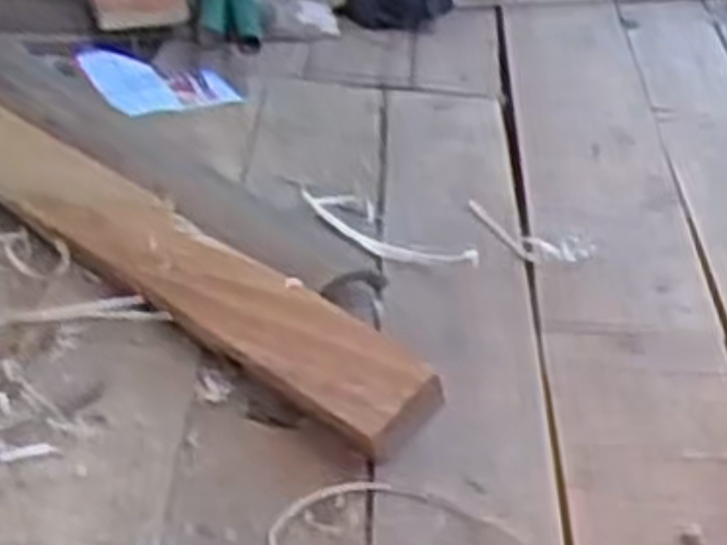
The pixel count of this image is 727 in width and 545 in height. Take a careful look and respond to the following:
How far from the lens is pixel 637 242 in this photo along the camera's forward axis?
89.0cm

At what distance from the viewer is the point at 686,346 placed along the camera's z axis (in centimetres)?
78.4

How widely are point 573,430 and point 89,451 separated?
231 millimetres

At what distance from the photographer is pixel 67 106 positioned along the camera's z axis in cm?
94.2

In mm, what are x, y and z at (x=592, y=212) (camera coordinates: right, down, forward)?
(154, -40, 930)

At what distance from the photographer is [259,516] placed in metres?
0.64

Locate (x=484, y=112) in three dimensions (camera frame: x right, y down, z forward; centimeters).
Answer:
(9.3, -12.2, 106.6)

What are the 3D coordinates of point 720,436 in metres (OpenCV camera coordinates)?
(0.184, 0.084, 0.710)

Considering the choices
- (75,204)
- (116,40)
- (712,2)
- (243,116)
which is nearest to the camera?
(75,204)

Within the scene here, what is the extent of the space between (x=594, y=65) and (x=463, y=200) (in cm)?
31.2

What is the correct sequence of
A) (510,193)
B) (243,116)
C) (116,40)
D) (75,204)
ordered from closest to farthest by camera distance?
(75,204) → (510,193) → (243,116) → (116,40)

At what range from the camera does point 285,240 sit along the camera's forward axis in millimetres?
818

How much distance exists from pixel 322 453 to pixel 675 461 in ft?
0.57

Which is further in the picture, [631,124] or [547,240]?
[631,124]

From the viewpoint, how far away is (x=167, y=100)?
105.8 centimetres

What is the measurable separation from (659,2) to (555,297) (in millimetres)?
618

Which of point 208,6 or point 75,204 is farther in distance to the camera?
point 208,6

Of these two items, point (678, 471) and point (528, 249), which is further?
point (528, 249)

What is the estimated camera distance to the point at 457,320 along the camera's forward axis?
78.2cm

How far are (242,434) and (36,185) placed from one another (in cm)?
24.2

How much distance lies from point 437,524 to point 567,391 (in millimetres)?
114

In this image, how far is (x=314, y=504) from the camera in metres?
0.64

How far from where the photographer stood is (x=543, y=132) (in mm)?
1030
